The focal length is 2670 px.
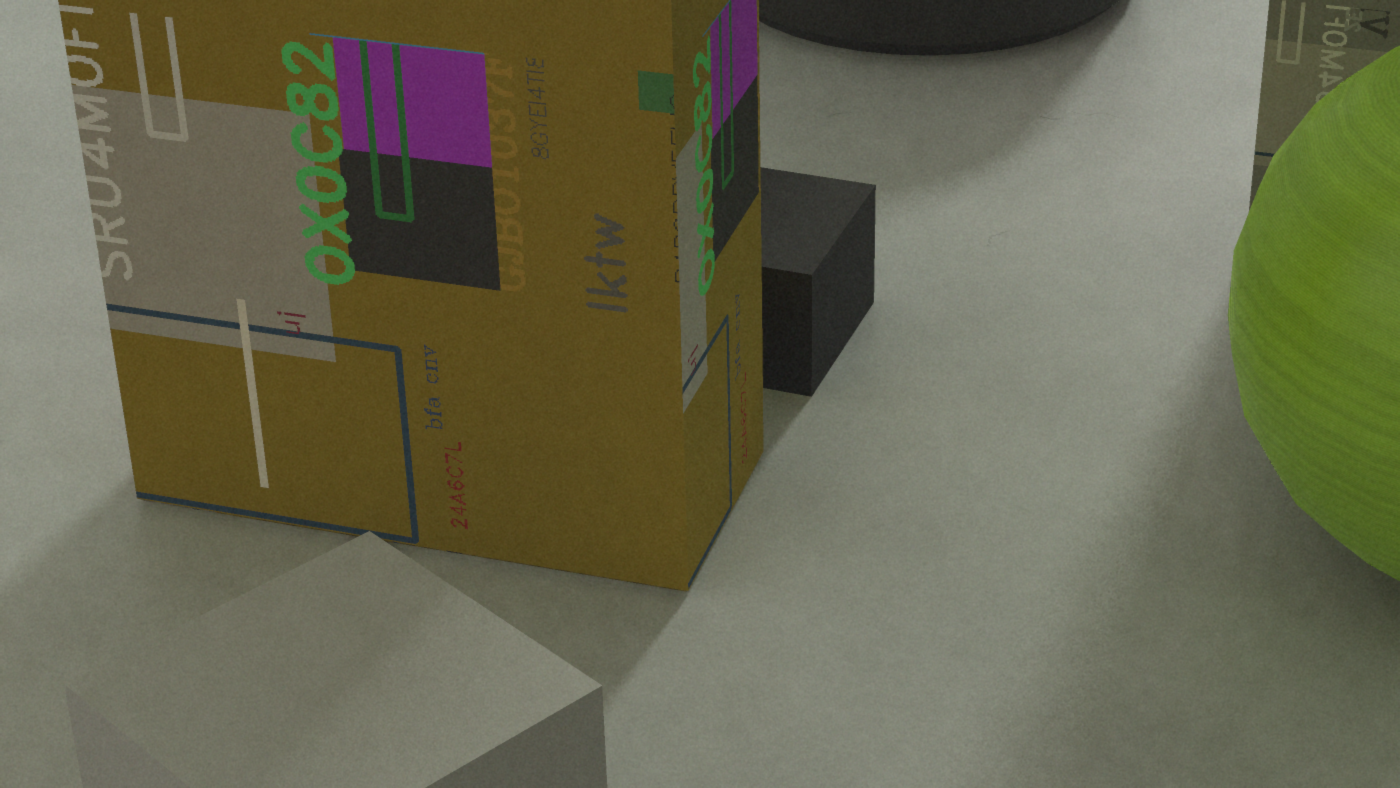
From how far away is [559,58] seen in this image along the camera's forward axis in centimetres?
34.1

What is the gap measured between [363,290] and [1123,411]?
125mm

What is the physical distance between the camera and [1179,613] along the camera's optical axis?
0.373 meters

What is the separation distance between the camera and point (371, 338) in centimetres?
37.3

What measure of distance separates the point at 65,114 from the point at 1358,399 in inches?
11.02

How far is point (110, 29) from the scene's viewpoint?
1.179 ft

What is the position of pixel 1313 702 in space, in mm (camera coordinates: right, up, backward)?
(82, -41, -355)

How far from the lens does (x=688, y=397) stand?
1.196ft

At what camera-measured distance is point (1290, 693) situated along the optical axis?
357 mm

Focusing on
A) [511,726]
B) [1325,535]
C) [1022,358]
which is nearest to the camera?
[511,726]

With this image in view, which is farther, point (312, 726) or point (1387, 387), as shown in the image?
point (1387, 387)

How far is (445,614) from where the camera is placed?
0.305 meters

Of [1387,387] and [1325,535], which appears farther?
[1325,535]

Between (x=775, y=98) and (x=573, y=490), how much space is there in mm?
163

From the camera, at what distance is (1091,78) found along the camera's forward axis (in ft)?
1.717

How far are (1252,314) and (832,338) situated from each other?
90mm

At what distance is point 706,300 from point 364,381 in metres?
0.051

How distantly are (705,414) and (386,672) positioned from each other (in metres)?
0.090

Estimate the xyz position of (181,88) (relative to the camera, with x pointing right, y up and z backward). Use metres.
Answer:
(-0.070, 0.041, -0.361)

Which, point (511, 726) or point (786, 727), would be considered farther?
point (786, 727)

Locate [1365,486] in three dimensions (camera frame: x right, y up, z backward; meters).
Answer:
(0.086, -0.012, -0.345)

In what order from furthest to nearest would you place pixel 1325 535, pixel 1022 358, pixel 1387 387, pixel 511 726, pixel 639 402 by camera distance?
1. pixel 1022 358
2. pixel 1325 535
3. pixel 639 402
4. pixel 1387 387
5. pixel 511 726

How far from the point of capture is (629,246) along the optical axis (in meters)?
0.352
